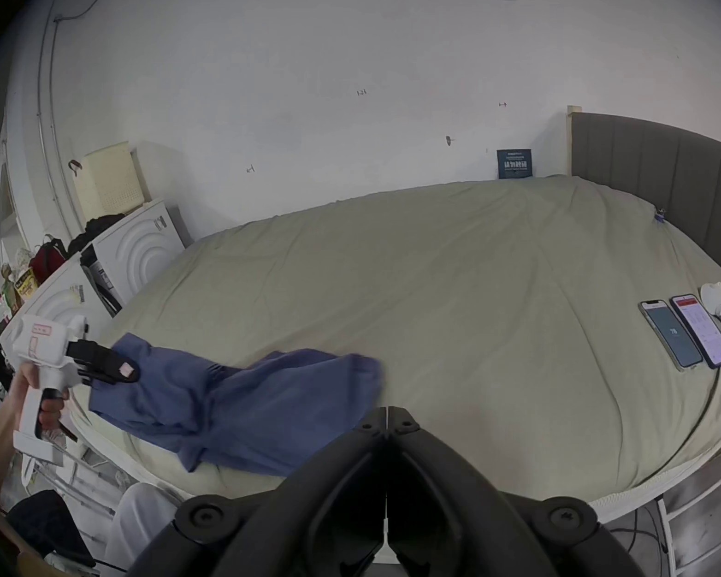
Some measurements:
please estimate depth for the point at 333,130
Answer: Close to 1.055 meters.
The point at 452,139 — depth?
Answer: Around 0.998 meters.
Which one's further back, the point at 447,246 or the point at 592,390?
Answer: I think the point at 447,246.
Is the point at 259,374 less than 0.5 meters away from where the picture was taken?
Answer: Yes.
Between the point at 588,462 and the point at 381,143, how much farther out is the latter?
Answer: 0.914 meters.
